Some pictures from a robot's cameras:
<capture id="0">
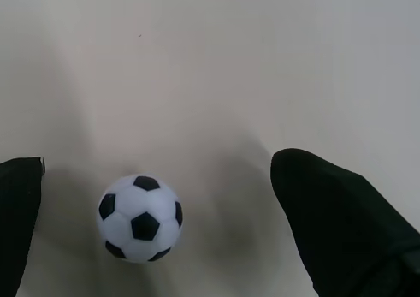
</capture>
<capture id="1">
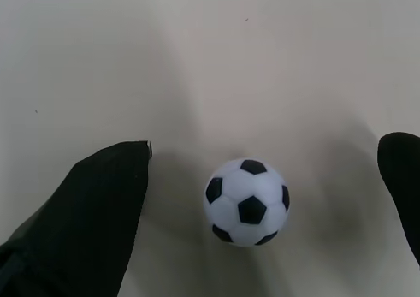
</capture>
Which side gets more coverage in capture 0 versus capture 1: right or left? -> right
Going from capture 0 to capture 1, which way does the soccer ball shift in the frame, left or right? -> right
